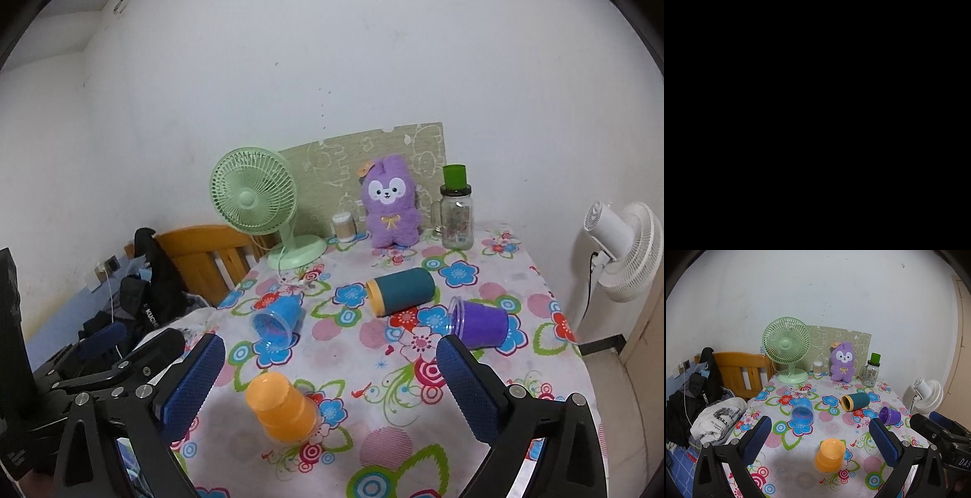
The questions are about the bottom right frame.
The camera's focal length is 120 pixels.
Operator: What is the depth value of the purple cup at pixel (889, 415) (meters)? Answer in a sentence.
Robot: The camera sees the purple cup at pixel (889, 415) at a depth of 0.327 metres.
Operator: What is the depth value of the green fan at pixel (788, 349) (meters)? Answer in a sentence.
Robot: The camera sees the green fan at pixel (788, 349) at a depth of 0.462 metres.
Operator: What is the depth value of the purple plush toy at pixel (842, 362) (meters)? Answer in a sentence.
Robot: The camera sees the purple plush toy at pixel (842, 362) at a depth of 0.607 metres.
